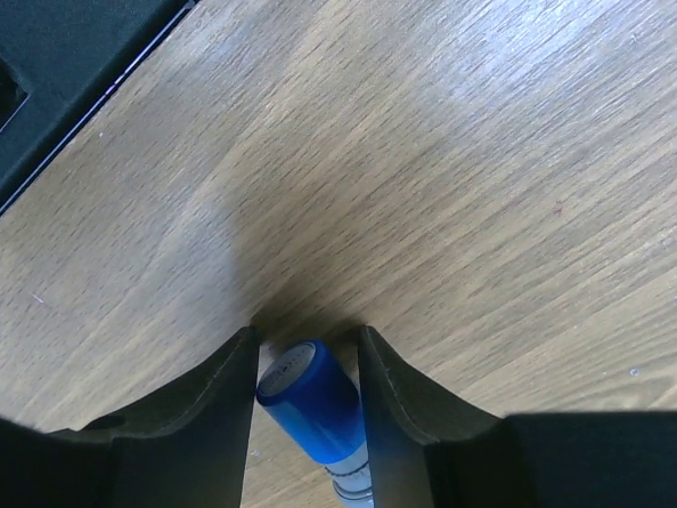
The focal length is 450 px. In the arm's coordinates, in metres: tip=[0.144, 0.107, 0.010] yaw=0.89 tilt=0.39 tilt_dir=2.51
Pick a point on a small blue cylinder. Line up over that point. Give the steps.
Small blue cylinder: at (304, 390)
Where the gripper would land: (306, 335)
Offset right in the image ≈ 0.000 m
Offset up in the image ≈ -0.004 m
Image right, in the arm's axes = (cos(yaw), sin(yaw)) = (cos(0.89), sin(0.89)) = (0.629, 0.777)
Image up, in the arm's axes = (-sin(yaw), cos(yaw)) = (-0.777, 0.629)
Move = offset right * image right + offset up * image up = 0.000 * (0.629, 0.777) + (-0.004) * (-0.777, 0.629) = (0.003, -0.003) m
New position = tip + move = (0.144, 0.107) + (0.003, -0.003) = (0.147, 0.104) m
Distance to move = sqrt(0.003^2 + (-0.003)^2) = 0.004 m
Lined up before the move (within 0.02 m)? 0.004 < 0.02, so yes
